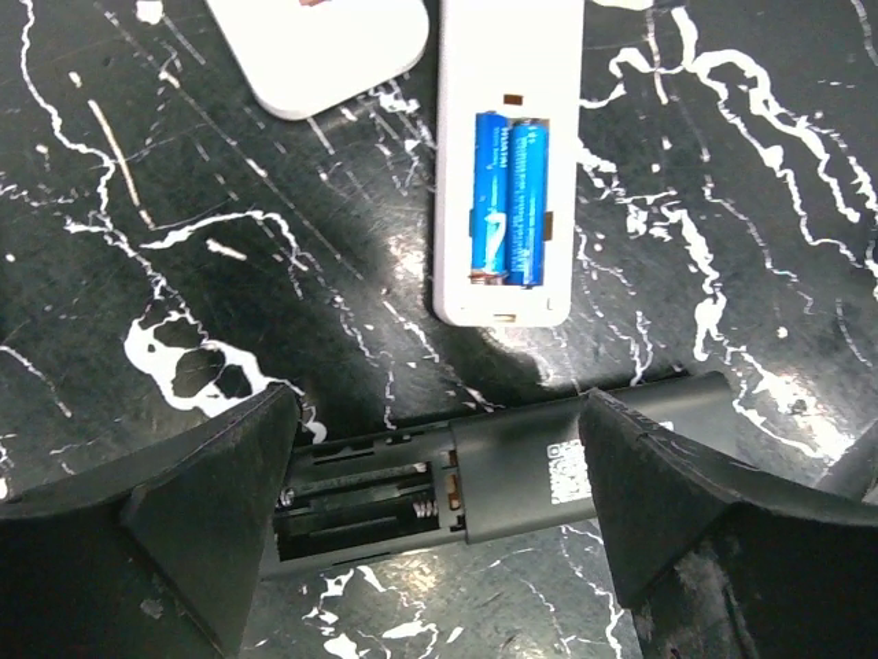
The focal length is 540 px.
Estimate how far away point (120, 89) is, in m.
0.141
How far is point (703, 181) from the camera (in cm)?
17.3
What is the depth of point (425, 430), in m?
0.155
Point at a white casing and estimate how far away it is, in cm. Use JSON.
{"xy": [504, 47], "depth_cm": 13.8}
